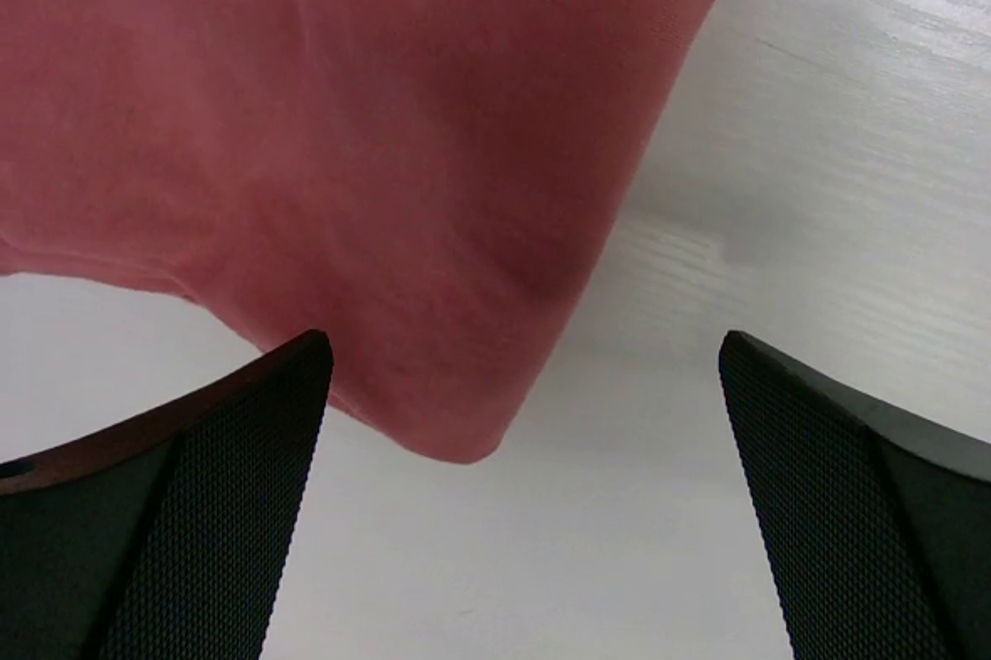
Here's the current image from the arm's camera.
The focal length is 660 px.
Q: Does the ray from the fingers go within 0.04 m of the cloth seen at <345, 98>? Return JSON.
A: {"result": false}
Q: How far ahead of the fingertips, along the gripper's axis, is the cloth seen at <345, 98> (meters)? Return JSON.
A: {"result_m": 0.043}
